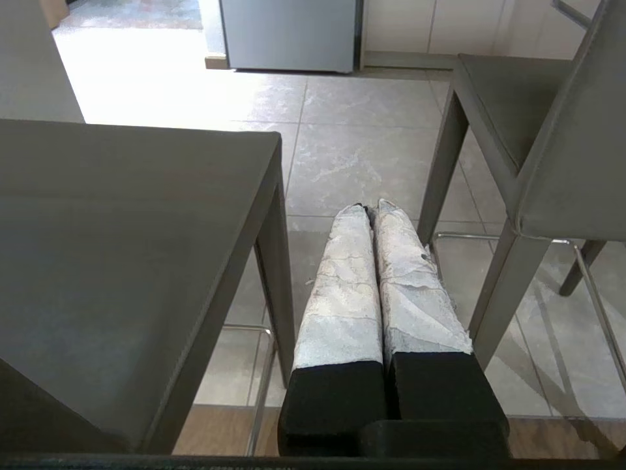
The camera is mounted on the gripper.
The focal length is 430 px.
the spot at pixel x=230, y=92 z-depth: 1.91 m.
the spot at pixel x=388, y=111 z-depth: 1.77 m.
the spot at pixel x=364, y=53 z-depth: 2.11 m.
the spot at pixel x=489, y=66 z-depth: 0.65 m.
the spot at pixel x=308, y=244 z-depth: 1.17 m.
the spot at pixel x=118, y=364 z-depth: 0.26 m.
the spot at pixel x=447, y=32 depth (from camera): 2.02 m.
range the spot at pixel x=489, y=66 to the spot at pixel x=447, y=32: 1.60 m.
